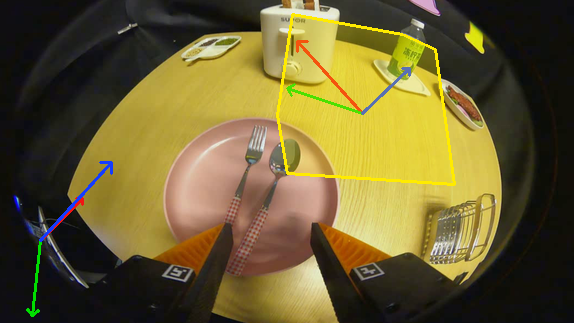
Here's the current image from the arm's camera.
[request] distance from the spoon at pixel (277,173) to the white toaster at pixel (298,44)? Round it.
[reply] Around 0.23m, point to point.
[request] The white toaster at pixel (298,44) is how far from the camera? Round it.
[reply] It's about 0.23m away.
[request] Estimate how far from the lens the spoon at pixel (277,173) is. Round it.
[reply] Looks like 0.21m.
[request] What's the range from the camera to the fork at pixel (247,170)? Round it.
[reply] Roughly 0.21m from the viewpoint.
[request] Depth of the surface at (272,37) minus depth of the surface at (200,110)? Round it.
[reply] Something like -0.05m.
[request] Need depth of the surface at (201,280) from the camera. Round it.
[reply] Looks like 0.06m.
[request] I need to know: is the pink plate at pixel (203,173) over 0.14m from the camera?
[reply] yes
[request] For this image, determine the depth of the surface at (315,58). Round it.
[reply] The surface at (315,58) sits about 0.25m away.
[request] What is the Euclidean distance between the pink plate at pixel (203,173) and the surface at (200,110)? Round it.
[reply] Estimated: 0.15m.
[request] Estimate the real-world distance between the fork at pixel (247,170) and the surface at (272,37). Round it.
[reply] Approximately 0.25m.
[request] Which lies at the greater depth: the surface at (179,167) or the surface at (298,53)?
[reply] The surface at (298,53) lies farther out.
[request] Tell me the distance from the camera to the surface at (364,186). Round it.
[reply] Roughly 0.22m from the viewpoint.
